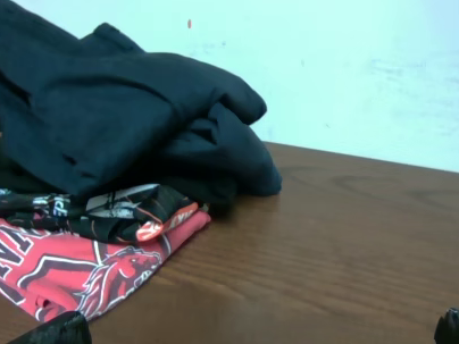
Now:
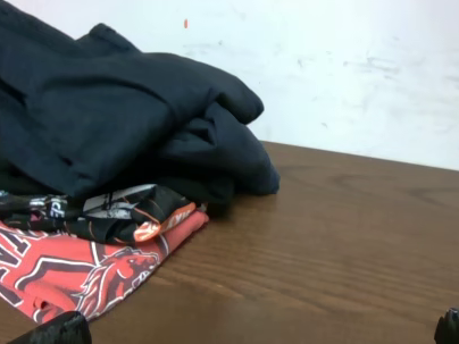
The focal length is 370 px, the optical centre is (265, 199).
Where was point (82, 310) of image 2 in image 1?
[84, 309]
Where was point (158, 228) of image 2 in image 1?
[160, 228]
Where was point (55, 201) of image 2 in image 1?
[58, 200]
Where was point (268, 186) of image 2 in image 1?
[270, 187]
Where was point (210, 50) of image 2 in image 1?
[213, 50]
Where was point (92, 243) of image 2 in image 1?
[95, 242]
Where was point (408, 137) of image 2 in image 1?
[410, 139]
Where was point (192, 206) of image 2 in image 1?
[194, 206]
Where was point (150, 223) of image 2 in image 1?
[153, 222]
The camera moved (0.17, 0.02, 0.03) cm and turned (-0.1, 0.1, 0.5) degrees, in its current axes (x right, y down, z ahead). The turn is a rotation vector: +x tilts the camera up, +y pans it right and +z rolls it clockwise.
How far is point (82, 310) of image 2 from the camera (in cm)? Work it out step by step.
Same point in image 1: (84, 309)
Lens distortion: small
Without the rotation = (84, 309) rotated by (0.1, -0.1, -0.5) degrees = (84, 310)
Parallax in x = 84 - 82 = 2 px, too small to triangulate
Depth by eye ~ 27.3 cm
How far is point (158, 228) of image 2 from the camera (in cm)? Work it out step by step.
Same point in image 1: (160, 228)
Lens distortion: small
Without the rotation = (160, 228) rotated by (0.1, -0.1, -0.5) degrees = (160, 228)
Parallax in x = 160 - 158 = 2 px, too small to triangulate
Depth by eye ~ 30.4 cm
